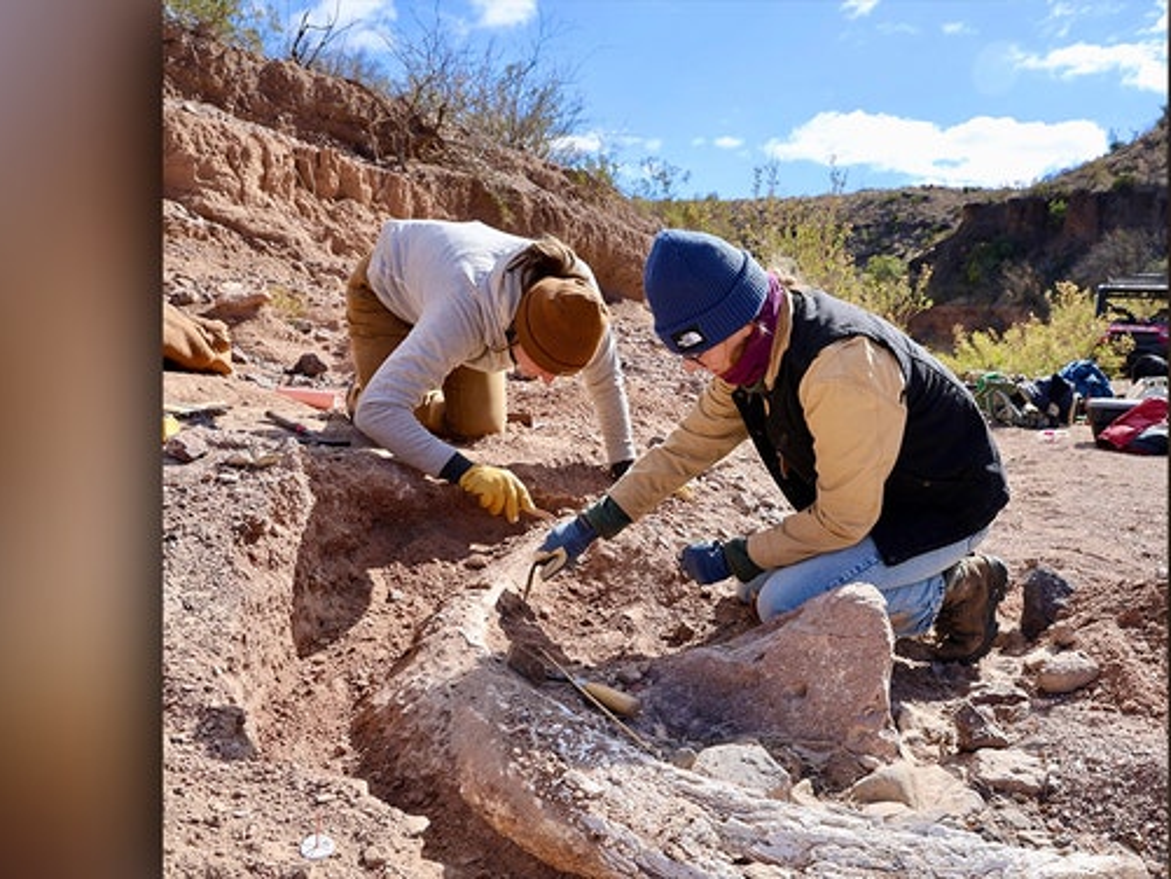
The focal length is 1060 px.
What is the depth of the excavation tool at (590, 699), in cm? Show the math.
Edges: (521, 644), (654, 750)
Actual span across the view ≈ 31.9 cm
Span in pixels = √((654 − 521)² + (750 − 644)²) = 170 px
Depth = focal length × actual span ÷ span in pixels = 1060 × 31.9 ÷ 170 = 198.9 cm
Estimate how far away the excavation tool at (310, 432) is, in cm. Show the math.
Edges: (265, 418), (352, 441)
Actual span across the view ≈ 25.5 cm
Span in pixels = √((352 − 265)² + (441 − 418)²) = 90 px
Depth = focal length × actual span ÷ span in pixels = 1060 × 25.5 ÷ 90 = 300.3 cm
